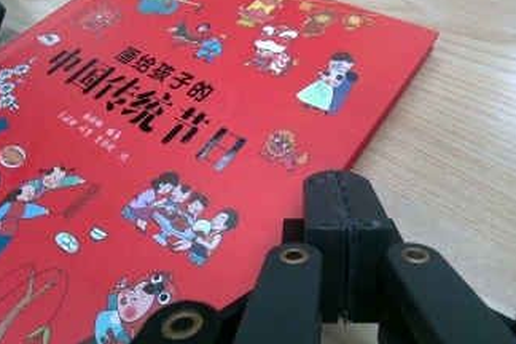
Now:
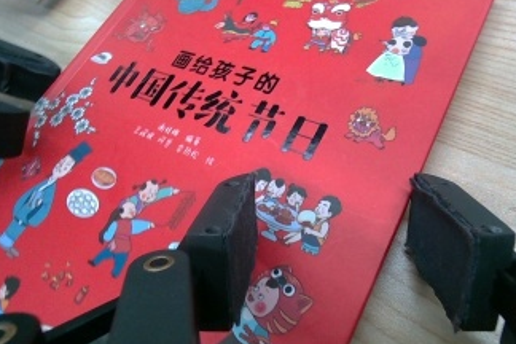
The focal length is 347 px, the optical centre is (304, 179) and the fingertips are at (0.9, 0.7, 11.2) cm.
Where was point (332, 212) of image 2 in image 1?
[227, 225]
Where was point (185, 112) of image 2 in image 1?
[114, 105]
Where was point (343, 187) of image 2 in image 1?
[244, 202]
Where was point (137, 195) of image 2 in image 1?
[41, 179]
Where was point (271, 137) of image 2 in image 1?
[189, 143]
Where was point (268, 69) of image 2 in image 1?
[205, 78]
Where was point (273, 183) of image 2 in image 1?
[178, 188]
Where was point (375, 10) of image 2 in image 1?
[318, 42]
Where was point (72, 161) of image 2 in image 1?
out of view
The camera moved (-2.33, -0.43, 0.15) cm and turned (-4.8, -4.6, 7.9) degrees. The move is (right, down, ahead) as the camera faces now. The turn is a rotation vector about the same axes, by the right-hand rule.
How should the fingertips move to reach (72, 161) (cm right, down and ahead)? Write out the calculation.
Match in image 1: out of view, so can't triangulate
Depth by eye ≈ 14.2 cm
Right of the camera = (x - centre x) · depth / focal length = (72 - 304) · 14.2 / 347 = -9.5 cm
Down from the camera = (y - centre y) · depth / focal length = (161 - 179) · 14.2 / 347 = -0.7 cm
From the fingertips = (right, down, depth) - fingertips = (-9.5, -0.7, 14.2) - (0.9, 0.7, 11.2) = (-10.4, -1.4, 3.0) cm
Between the fingers? no
